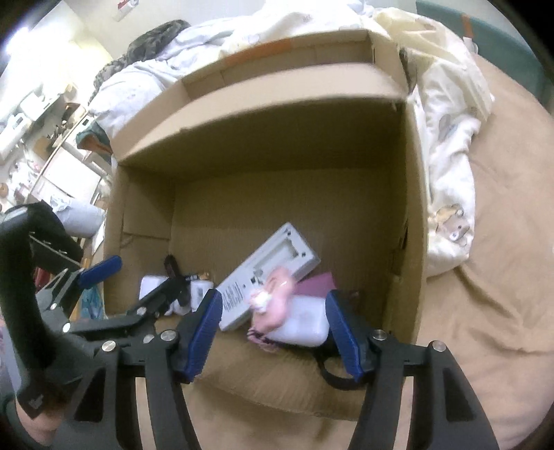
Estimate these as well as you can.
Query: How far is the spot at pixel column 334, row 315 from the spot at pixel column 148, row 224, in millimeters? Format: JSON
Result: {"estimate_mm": 245}
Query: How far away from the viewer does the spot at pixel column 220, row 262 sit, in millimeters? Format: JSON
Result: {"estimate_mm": 236}
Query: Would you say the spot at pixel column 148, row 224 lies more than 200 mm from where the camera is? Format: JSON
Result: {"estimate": true}
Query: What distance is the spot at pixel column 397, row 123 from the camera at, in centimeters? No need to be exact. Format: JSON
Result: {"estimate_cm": 10}
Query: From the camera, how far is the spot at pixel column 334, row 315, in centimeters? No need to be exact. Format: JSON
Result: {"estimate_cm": 10}
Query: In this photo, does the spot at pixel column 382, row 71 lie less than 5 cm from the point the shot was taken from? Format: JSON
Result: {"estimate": false}
